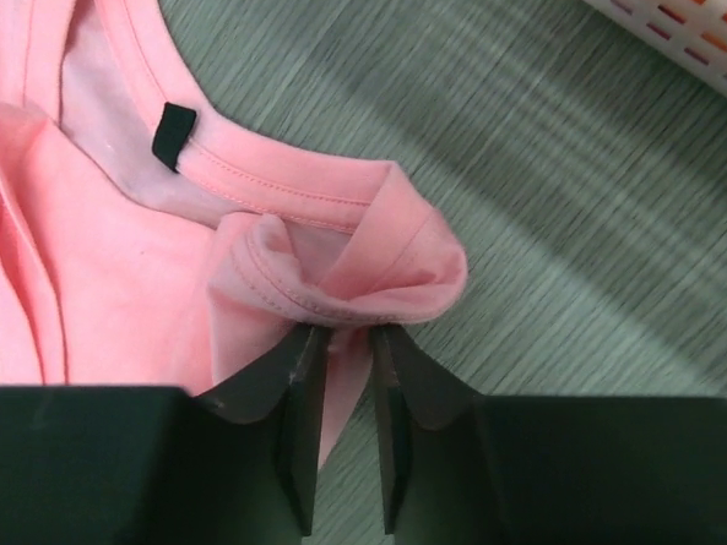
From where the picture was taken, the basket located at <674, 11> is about 9.9 centimeters away.
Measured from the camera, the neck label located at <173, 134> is 15.4 centimeters away.
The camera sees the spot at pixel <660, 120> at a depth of 13.2 centimeters.
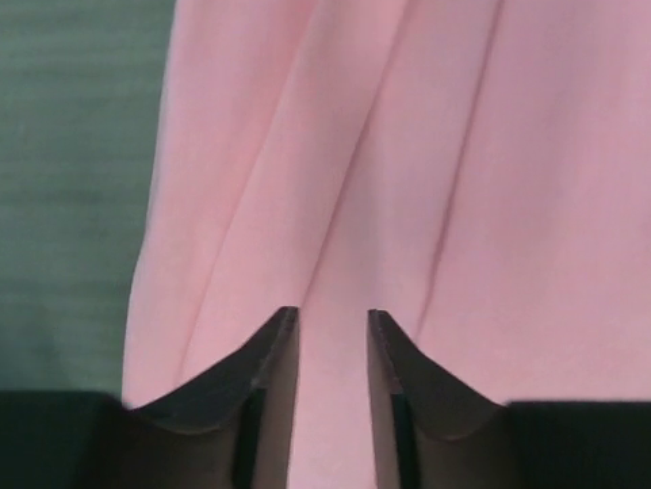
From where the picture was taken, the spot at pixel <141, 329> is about 22.9 centimeters away.
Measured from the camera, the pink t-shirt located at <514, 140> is 17.5 centimeters away.
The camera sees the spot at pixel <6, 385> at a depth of 25.5 centimeters.
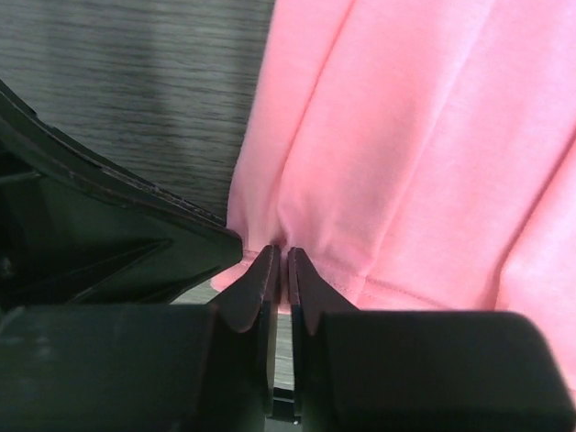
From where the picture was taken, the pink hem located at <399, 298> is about 15.2 centimeters away.
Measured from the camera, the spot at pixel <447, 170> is 13.6 centimeters away.
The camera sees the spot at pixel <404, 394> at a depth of 3.0 centimeters.
